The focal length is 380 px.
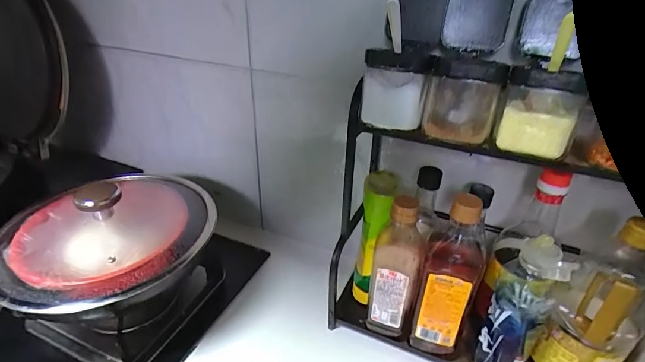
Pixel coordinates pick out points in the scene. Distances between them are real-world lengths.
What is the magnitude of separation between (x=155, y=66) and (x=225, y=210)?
32.3cm

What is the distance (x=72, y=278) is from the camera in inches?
19.02

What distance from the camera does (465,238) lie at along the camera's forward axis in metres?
0.491

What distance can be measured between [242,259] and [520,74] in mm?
571

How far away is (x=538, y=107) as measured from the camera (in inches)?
16.22

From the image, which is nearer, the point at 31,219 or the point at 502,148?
the point at 502,148

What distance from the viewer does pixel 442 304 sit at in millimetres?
500

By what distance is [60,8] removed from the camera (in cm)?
72.8

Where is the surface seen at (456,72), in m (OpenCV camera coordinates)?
(0.137, -0.111, 0.389)

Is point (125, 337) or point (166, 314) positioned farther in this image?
point (166, 314)

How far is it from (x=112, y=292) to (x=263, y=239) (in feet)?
1.104

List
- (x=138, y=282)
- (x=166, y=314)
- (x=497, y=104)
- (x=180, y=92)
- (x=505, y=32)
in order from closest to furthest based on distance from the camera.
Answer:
(x=497, y=104)
(x=505, y=32)
(x=138, y=282)
(x=166, y=314)
(x=180, y=92)

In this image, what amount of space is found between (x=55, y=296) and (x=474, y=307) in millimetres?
559

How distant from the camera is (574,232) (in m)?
0.548

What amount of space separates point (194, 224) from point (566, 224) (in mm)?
550

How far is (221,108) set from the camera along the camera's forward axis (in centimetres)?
81.1

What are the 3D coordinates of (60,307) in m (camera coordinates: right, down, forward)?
(-0.309, 0.149, 0.447)

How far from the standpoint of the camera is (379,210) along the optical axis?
54.2cm

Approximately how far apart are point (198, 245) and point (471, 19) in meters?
0.457

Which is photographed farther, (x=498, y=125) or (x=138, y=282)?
(x=138, y=282)

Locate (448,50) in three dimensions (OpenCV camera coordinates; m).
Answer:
(0.149, -0.155, 0.449)

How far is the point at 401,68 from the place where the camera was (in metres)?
0.414

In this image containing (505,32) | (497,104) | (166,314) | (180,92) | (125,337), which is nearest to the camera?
(497,104)
